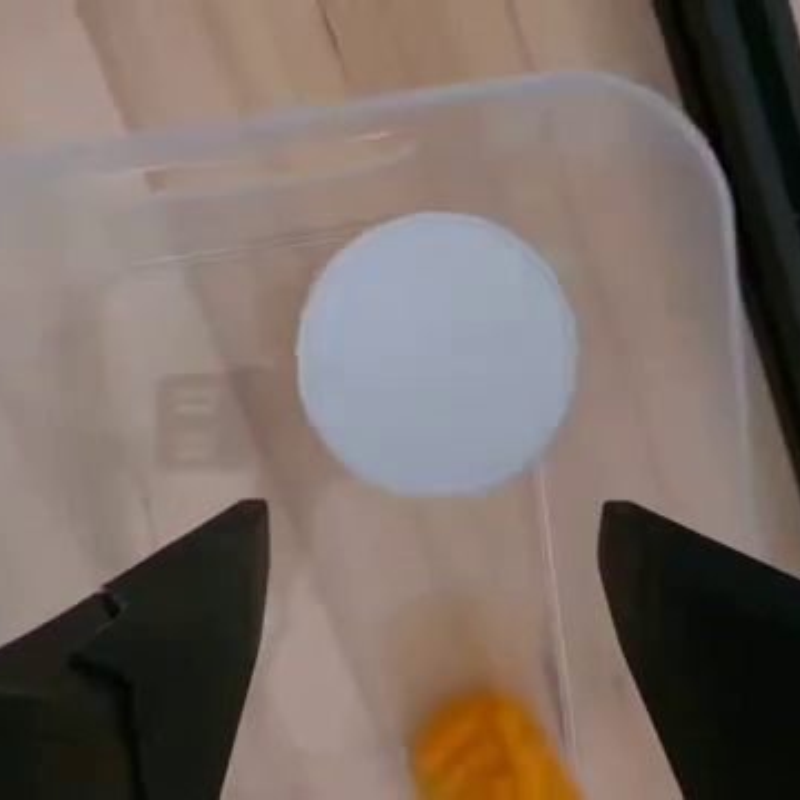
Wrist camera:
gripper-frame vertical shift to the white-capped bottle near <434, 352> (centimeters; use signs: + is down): -2.2
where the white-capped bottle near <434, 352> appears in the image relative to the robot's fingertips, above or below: above
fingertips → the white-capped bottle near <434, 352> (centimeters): 2.8
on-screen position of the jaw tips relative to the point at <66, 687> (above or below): above
